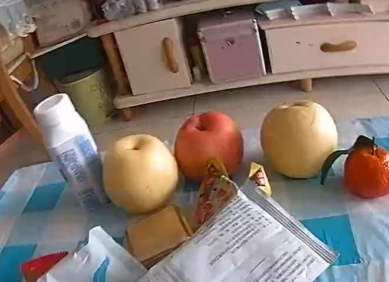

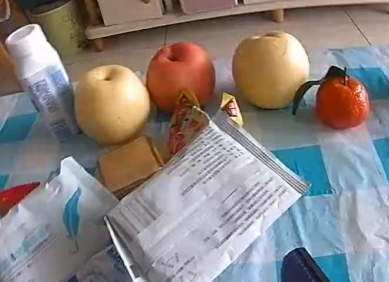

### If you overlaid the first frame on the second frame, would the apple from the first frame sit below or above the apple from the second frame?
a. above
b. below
b

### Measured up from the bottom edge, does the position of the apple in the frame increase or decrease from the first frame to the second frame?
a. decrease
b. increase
b

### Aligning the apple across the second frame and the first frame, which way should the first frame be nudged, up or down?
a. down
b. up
b

